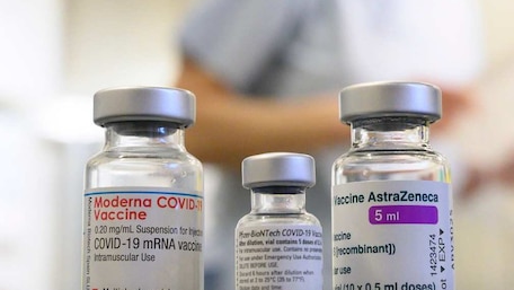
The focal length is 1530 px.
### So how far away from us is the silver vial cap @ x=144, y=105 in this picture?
31.9 cm

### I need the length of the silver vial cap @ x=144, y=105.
2.1 cm

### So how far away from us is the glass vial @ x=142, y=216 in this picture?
31.4 cm

